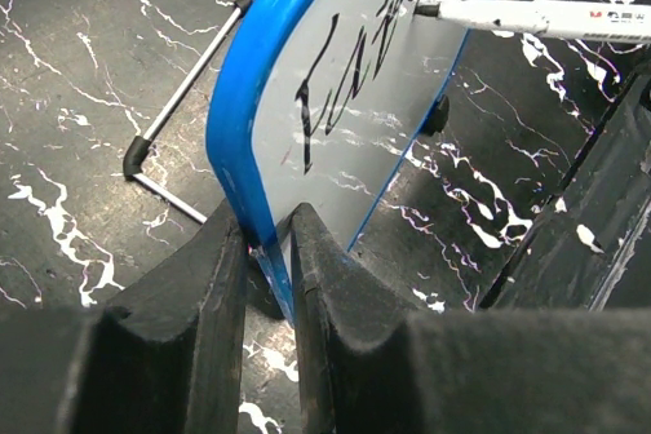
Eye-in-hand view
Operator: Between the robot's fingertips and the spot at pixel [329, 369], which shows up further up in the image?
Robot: the robot's fingertips
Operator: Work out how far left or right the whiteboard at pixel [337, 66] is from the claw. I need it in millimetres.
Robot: 15 millimetres to the right
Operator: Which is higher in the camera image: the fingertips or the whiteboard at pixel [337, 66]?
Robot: the whiteboard at pixel [337, 66]
